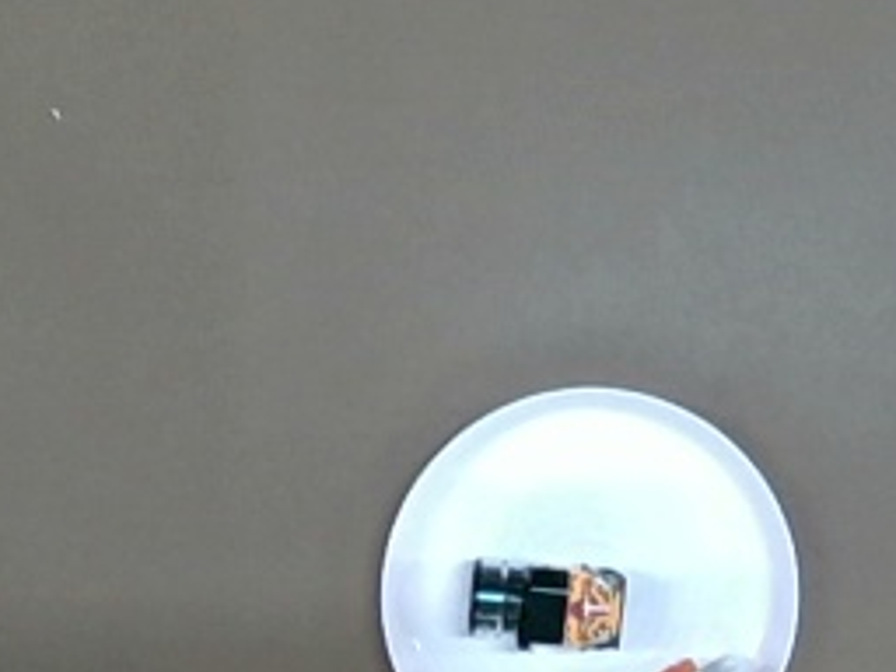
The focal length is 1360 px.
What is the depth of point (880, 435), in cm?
61.2
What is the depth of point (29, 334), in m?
0.60
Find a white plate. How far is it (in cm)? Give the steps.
Position in the image: (610, 481)
Edges: (383, 596), (796, 596)
Apparent size = 796 − 383 = 413 px
True size ≈ 18.3 cm
Distance from the camera = focal length × true size / apparent size = 1360 × 18.3 / 413 = 60.3 cm
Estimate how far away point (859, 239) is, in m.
0.61
